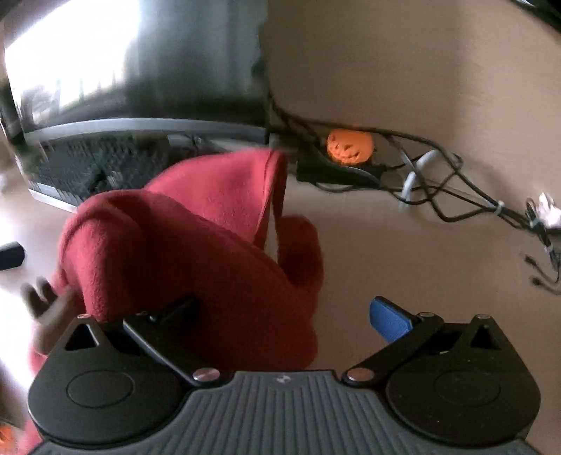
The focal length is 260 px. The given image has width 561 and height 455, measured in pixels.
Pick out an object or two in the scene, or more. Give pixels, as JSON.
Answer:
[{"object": "monitor", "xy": [140, 62]}, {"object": "orange pumpkin-faced ball", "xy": [349, 145]}, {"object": "dark keyboard", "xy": [77, 168]}, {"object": "red fleece garment", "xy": [197, 245]}, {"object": "beige table", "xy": [403, 266]}]

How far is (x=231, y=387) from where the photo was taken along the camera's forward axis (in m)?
0.050

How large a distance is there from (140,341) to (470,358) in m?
0.095

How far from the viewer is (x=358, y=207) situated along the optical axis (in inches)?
10.15

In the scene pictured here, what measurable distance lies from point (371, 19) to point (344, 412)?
1.063 ft

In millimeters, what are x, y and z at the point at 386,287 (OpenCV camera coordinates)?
(84, 43, 203)

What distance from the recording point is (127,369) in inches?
1.97

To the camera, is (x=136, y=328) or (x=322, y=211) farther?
(x=322, y=211)

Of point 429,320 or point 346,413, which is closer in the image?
point 346,413

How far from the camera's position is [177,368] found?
0.056m

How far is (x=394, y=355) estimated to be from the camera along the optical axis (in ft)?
0.203

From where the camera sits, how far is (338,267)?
21.9 cm

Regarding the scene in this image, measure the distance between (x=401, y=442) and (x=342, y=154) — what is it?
27.0 centimetres

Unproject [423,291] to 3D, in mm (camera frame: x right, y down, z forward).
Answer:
(116, 47, 196)

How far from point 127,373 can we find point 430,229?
26.4cm

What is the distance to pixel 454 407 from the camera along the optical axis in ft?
0.122

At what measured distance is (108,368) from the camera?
0.157ft

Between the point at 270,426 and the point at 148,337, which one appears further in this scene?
the point at 148,337
